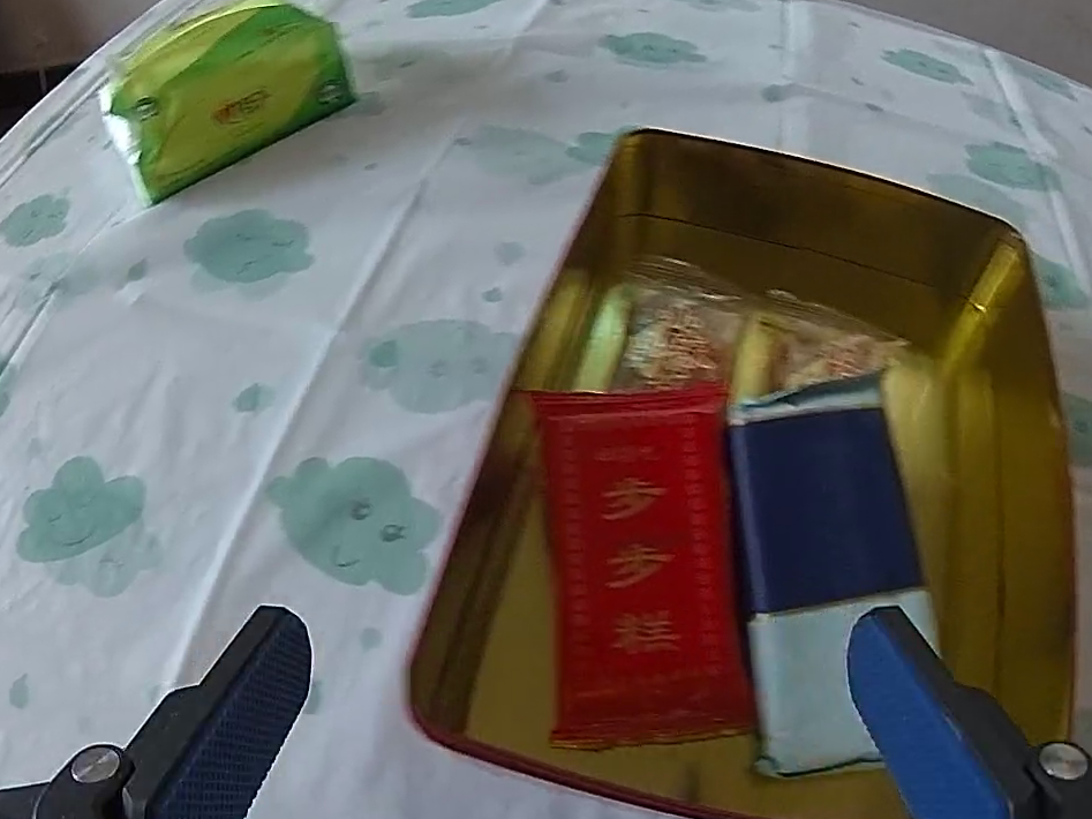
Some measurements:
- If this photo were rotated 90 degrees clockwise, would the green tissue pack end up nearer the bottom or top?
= top
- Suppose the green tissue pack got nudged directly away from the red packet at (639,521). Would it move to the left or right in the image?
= left
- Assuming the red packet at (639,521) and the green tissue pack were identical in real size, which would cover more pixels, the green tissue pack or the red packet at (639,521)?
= the red packet
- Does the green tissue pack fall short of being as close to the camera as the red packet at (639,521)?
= yes
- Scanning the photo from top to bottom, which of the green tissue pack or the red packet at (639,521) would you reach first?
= the green tissue pack
